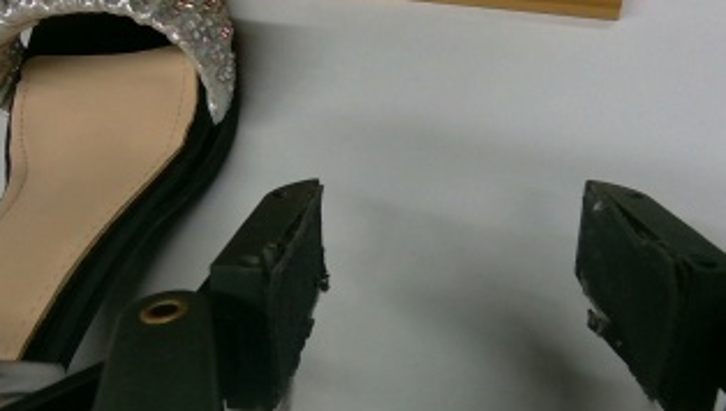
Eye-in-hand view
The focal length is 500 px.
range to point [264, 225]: 8.3 cm
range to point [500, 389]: 12.2 cm
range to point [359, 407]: 12.9 cm
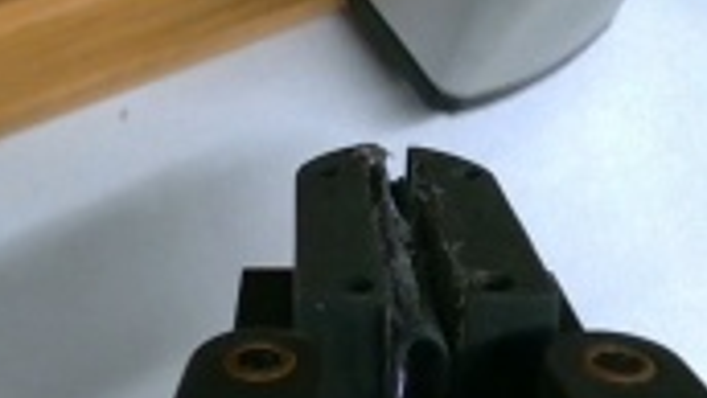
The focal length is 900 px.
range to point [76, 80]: 15.4 cm
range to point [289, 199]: 16.9 cm
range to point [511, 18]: 15.2 cm
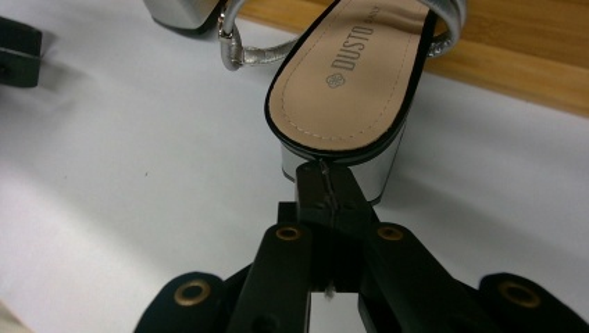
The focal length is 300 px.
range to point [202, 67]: 21.8 cm
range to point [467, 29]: 17.5 cm
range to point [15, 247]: 21.0 cm
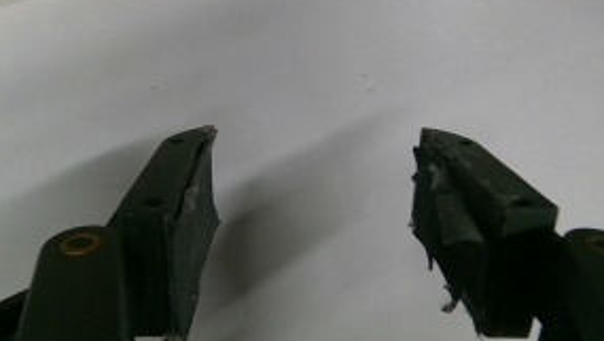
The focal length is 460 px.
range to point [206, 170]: 9.1 cm
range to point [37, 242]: 11.1 cm
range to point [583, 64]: 17.4 cm
